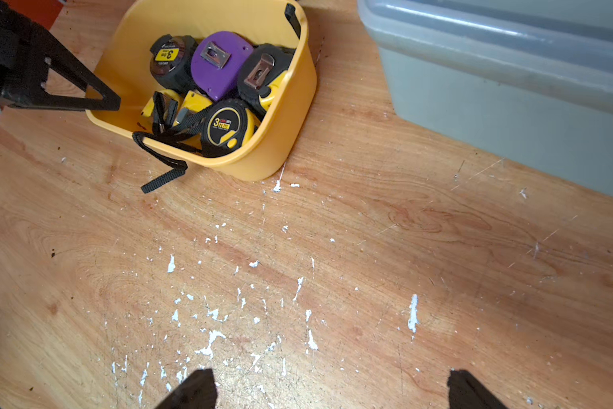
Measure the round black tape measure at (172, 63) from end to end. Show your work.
Real size ~ 6.1 cm
Endpoints: (172, 89), (173, 36)
Apparent size = sqrt((173 - 172)**2 + (89 - 36)**2) = 53 px
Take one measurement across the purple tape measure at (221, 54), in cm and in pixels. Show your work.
Real size ~ 7.2 cm
Endpoints: (204, 91), (232, 32)
Apparent size = sqrt((232 - 204)**2 + (91 - 32)**2) = 65 px
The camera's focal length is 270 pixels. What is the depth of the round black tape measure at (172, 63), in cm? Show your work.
Depth = focal length * real size / apparent size = 270 * 6.1 / 53 = 31.1 cm
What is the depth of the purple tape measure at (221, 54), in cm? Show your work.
Depth = focal length * real size / apparent size = 270 * 7.2 / 65 = 29.9 cm
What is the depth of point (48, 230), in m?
0.359
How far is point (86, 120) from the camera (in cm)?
39.1
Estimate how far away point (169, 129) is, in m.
0.314
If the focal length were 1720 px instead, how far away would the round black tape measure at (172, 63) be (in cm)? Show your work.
Depth = focal length * real size / apparent size = 1720 * 6.1 / 53 = 198.0 cm
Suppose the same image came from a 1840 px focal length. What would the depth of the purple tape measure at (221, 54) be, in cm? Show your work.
Depth = focal length * real size / apparent size = 1840 * 7.2 / 65 = 203.8 cm
